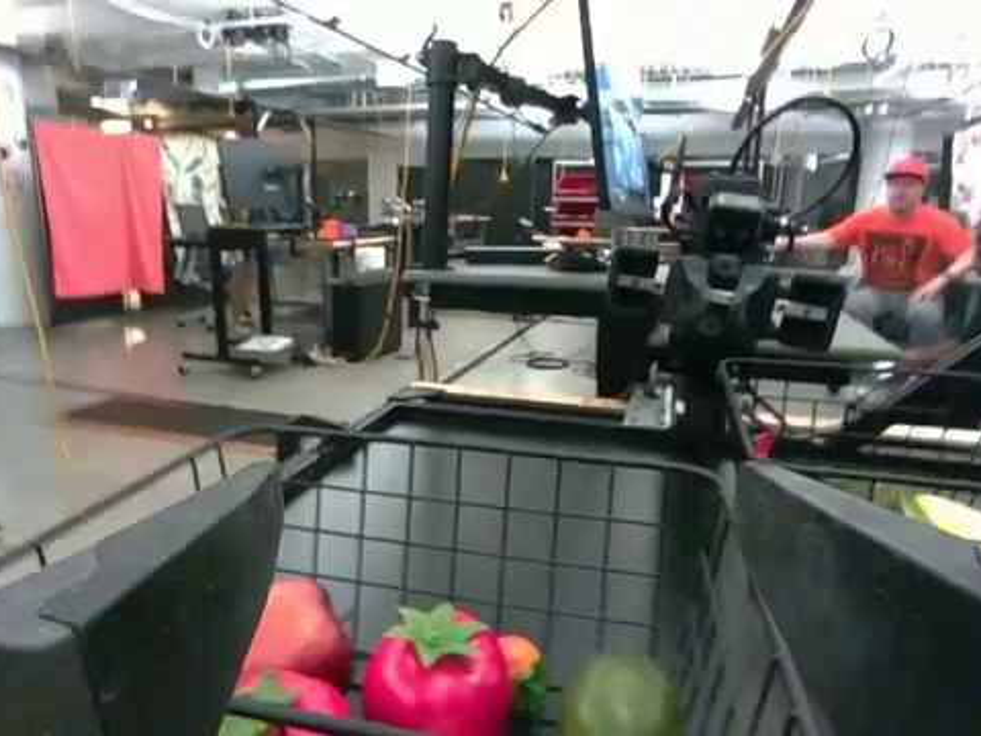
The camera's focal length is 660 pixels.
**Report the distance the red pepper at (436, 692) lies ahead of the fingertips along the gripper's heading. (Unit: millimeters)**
125 mm.

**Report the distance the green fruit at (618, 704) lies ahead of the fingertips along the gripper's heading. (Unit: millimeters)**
123 mm.

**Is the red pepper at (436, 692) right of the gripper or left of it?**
Left.

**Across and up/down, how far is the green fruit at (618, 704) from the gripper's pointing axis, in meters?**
0.061 m to the right, 0.176 m down.

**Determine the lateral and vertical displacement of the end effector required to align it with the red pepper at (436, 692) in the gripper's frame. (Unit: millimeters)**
18 mm to the left, 172 mm down.

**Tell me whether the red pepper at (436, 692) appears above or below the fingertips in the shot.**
Below.

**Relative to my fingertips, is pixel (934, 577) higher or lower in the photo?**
Lower.

